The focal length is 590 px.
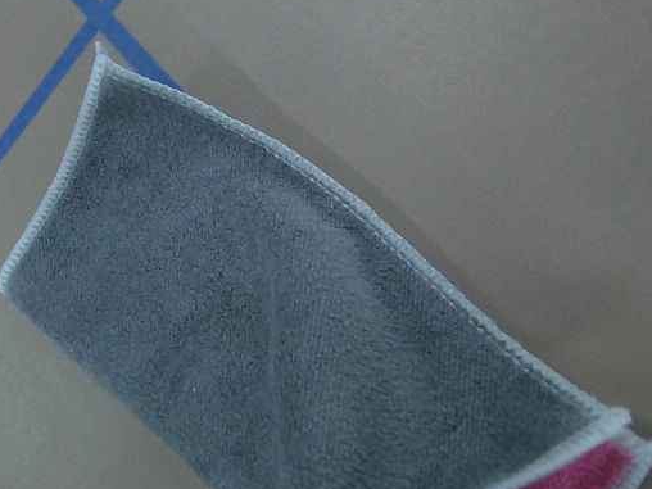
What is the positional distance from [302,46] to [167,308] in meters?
0.12

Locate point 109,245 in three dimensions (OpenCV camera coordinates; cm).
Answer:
(-9.4, 0.1, 25.3)

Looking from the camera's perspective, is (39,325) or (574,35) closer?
(574,35)

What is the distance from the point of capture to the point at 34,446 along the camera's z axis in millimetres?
265

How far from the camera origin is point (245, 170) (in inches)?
9.23

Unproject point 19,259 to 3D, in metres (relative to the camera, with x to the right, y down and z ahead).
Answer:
(-0.142, 0.007, 0.269)

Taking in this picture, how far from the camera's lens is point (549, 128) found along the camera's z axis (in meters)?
0.21

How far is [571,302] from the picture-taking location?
0.651ft

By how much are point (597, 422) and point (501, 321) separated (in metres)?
0.04

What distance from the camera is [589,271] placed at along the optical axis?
0.20 m

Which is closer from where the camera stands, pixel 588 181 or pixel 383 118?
pixel 588 181

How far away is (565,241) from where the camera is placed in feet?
0.66

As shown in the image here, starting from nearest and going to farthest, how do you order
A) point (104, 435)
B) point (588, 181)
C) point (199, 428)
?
1. point (588, 181)
2. point (199, 428)
3. point (104, 435)

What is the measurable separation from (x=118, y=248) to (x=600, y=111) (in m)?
0.19

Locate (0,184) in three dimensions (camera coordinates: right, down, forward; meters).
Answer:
(-0.164, -0.030, 0.293)

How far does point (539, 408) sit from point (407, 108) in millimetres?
116

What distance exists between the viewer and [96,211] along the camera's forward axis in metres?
0.26

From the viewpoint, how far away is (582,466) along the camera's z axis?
0.602ft

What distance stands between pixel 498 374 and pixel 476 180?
0.223ft

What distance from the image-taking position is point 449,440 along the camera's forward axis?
195mm

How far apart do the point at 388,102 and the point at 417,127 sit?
0.02m

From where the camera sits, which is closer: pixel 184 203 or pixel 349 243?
pixel 349 243

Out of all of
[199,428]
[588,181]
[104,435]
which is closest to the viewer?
[588,181]
